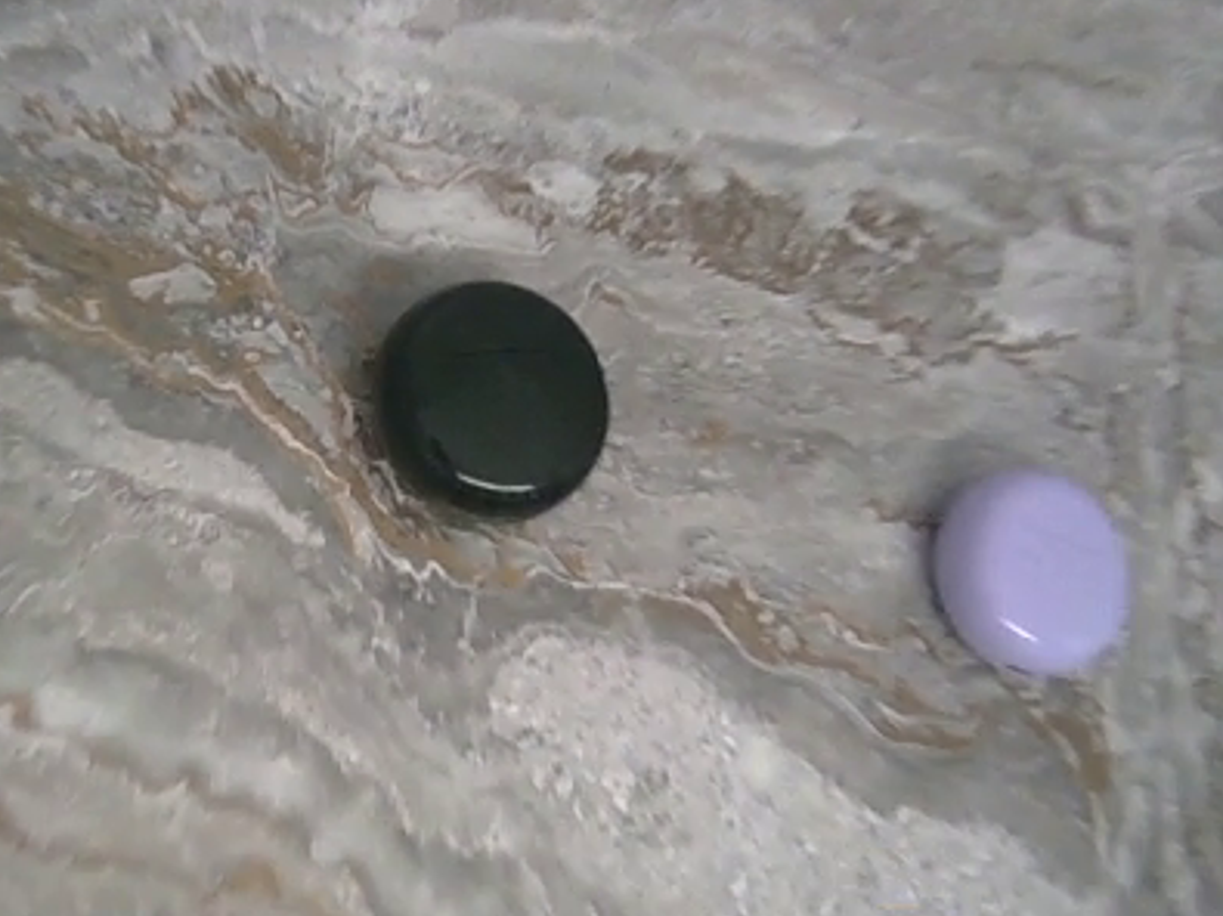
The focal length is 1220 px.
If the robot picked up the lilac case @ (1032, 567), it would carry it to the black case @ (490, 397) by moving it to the left in the frame.
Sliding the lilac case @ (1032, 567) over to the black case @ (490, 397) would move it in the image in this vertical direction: up.
